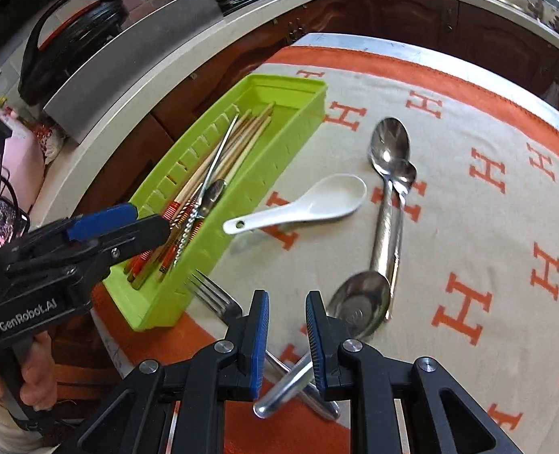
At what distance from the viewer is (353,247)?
193 mm

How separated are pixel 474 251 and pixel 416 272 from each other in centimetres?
6.0

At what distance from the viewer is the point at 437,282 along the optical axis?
16.0 cm

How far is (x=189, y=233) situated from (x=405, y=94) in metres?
0.315

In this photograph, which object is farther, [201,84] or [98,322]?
[201,84]

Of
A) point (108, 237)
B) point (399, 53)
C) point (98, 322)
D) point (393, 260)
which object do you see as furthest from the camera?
point (399, 53)

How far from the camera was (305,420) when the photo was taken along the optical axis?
0.462 ft

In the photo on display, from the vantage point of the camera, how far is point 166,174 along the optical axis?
0.272 meters

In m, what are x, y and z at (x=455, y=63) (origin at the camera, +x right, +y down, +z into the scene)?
(0.307, -0.297, 0.280)

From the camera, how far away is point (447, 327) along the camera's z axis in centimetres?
14.3

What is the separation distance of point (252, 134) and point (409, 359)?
0.279 metres

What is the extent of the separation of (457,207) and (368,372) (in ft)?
0.618

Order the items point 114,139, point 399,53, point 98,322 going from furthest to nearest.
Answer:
point 399,53 > point 114,139 > point 98,322

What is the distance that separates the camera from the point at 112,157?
1.010ft

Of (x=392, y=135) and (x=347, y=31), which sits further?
(x=347, y=31)

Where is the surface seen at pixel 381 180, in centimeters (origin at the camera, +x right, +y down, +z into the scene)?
(9.4, -4.4, 21.3)

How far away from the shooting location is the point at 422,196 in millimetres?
195

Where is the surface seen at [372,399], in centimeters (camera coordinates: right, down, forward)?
(2.5, 4.6, 5.1)

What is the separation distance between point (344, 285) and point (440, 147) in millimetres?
181

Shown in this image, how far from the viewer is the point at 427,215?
186 mm

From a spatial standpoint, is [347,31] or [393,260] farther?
[347,31]

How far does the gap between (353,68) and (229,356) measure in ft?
1.288

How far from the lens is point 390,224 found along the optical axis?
0.192 meters
